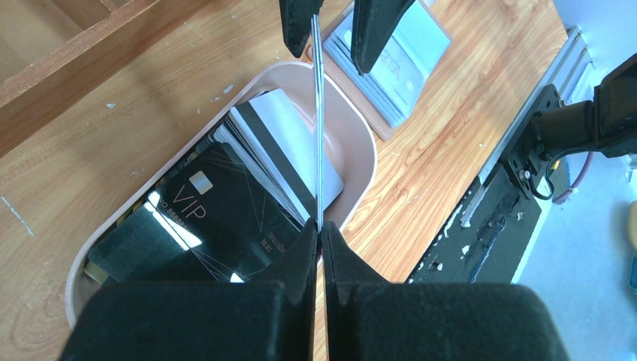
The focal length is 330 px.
**Question:** From this vantage point, how far off is the spot at pixel (581, 28)? Use a full sentence.
**Answer:** The spot at pixel (581, 28) lies at roughly 59.3 centimeters from the camera.

**Question:** From the spot at pixel (239, 251), how far is the spot at pixel (18, 130)? Reply in plain English.
**Answer:** Straight-line distance, the spot at pixel (239, 251) to the spot at pixel (18, 130): 11.6 centimeters.

**Question:** What's the front-to-back distance from the spot at pixel (18, 130) to the spot at pixel (400, 190), relative to the camera? Use a full sentence.
**Answer:** Behind the spot at pixel (18, 130), at a greater camera distance, sits the spot at pixel (400, 190), by 15.0 centimeters.

**Question:** The spot at pixel (120, 340) — depth? Use a full sentence.
**Answer:** The camera sees the spot at pixel (120, 340) at a depth of 3.0 centimeters.

**Question:** Depth of the spot at pixel (222, 67) from the viewer? Use a full sentence.
**Answer:** The distance between the lens and the spot at pixel (222, 67) is 22.0 centimeters.

**Question:** At what distance from the camera does the spot at pixel (239, 251) appear? Tell me briefly.
**Answer:** The spot at pixel (239, 251) sits 18.1 centimeters from the camera.

**Question:** distance camera the spot at pixel (32, 216)
Use a full sentence.
**Answer:** The distance between the lens and the spot at pixel (32, 216) is 15.9 centimeters.

